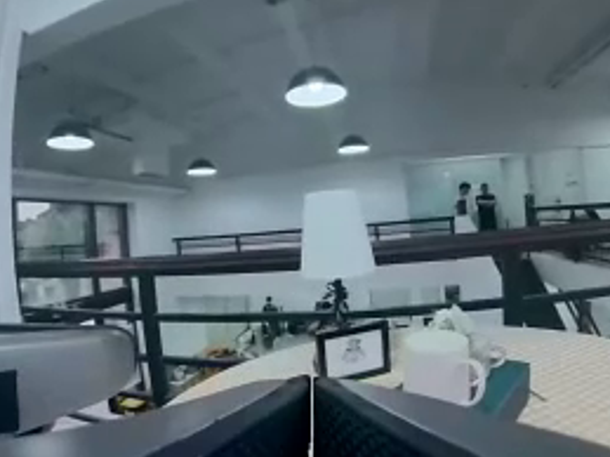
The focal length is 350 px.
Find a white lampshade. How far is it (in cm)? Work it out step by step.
Position in the image: (333, 236)
Opposite edges: (337, 189), (337, 276)
Apparent size = 276 - 189 = 87 px
Physical size ≈ 16.7 cm
Depth = focal length · physical size / apparent size = 350 · 16.7 / 87 = 67.2 cm
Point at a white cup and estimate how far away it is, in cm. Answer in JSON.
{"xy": [439, 366], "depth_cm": 39.8}
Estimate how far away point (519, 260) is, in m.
1.03
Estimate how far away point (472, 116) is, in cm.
464.1
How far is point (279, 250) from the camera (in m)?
1.20
